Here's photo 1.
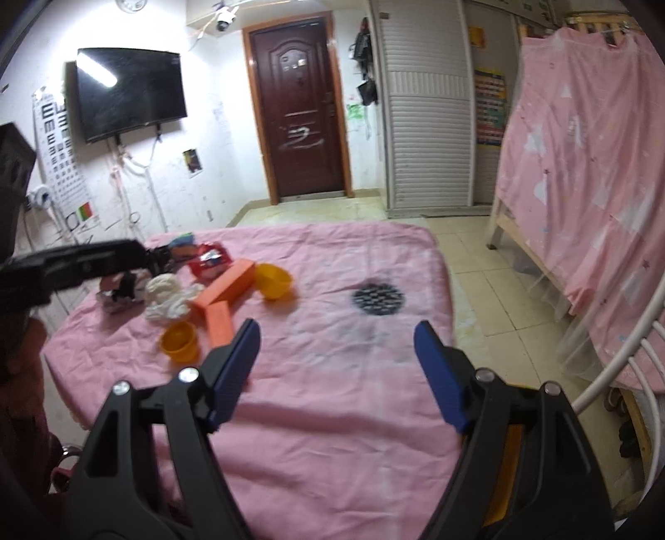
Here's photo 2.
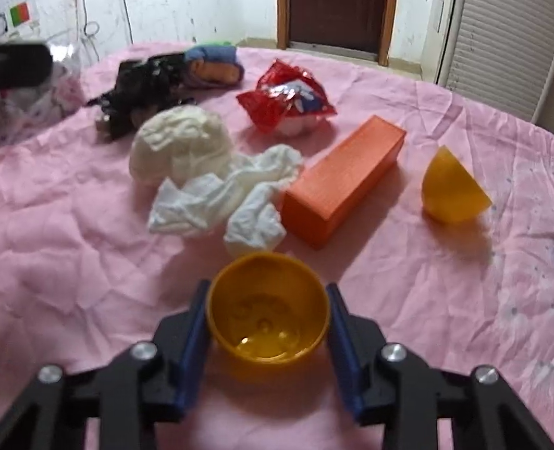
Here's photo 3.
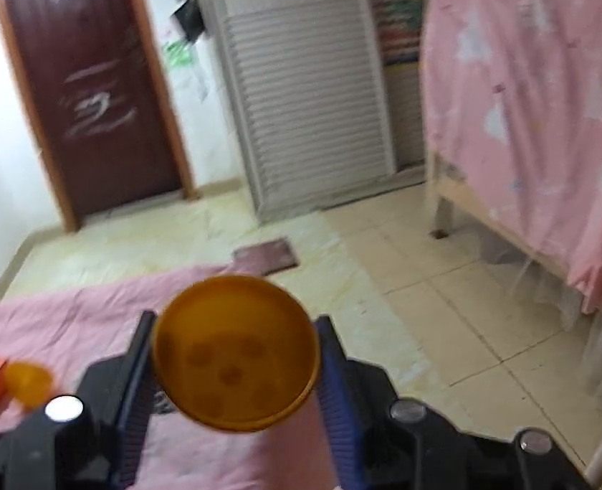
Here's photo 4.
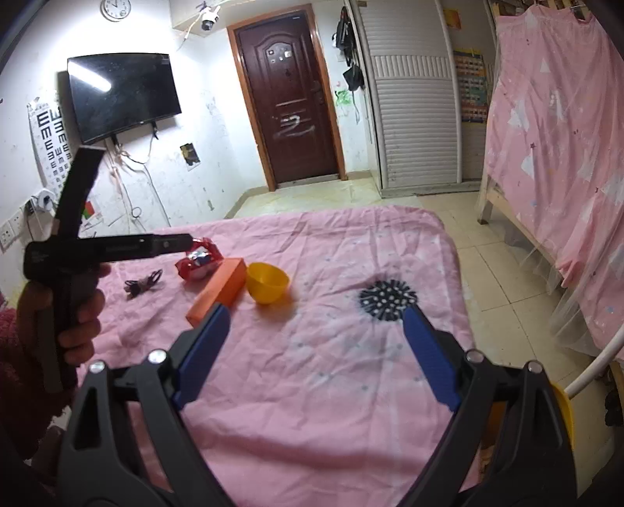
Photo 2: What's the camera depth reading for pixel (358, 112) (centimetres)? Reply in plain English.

About 23 centimeters.

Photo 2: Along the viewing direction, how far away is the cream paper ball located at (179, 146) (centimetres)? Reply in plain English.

Maybe 14 centimeters.

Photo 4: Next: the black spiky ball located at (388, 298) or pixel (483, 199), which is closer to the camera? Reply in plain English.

The black spiky ball located at (388, 298) is nearer the lens.

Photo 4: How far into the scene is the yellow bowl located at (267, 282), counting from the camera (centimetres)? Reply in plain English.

Its depth is about 22 centimeters.

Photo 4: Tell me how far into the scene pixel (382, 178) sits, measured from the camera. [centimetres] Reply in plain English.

Looks like 194 centimeters.

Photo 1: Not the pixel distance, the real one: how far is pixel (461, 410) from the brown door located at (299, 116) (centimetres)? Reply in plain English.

My estimate is 275 centimeters.

